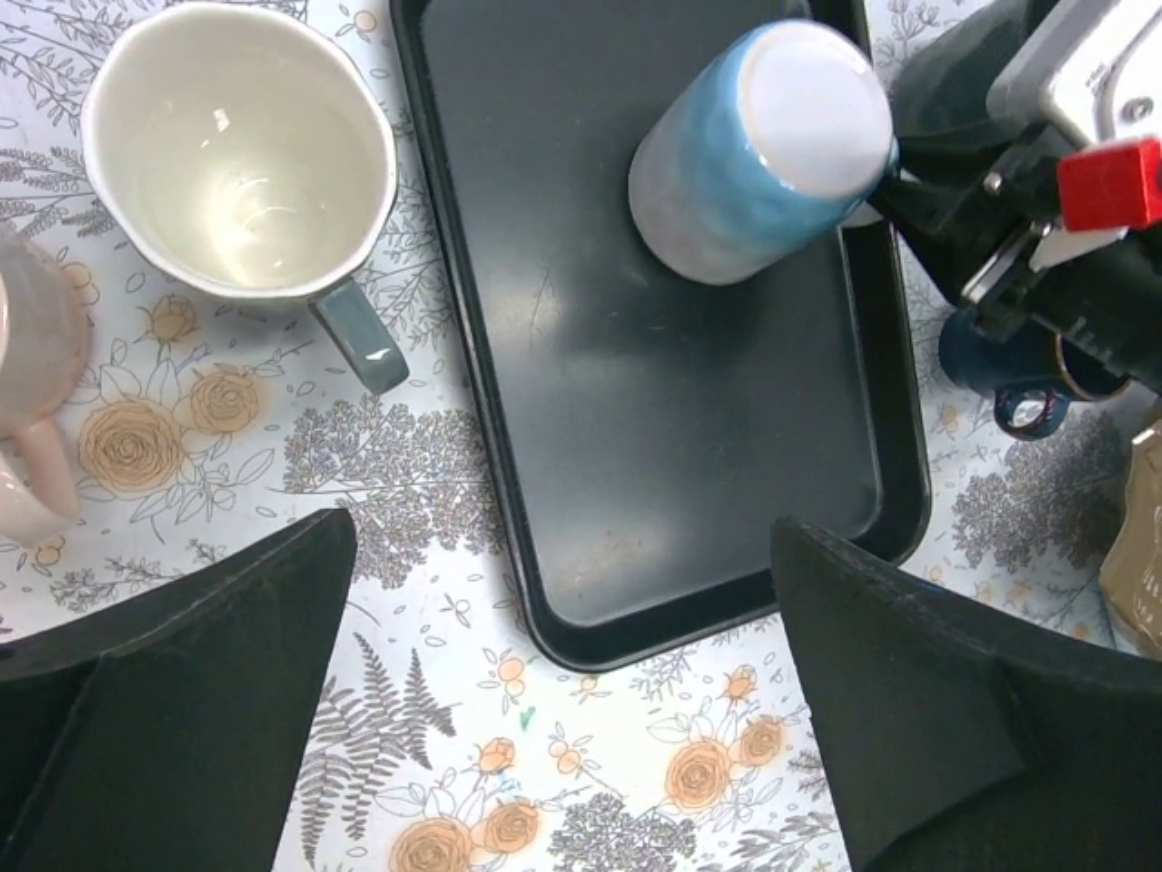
Operator: Someone sees this photo directly on a screen. Which half, left or right, should they look at to find the mug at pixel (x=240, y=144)?
Robot: left
Operator: Would a person facing the camera need to reach to their right to get the mug?
Robot: yes
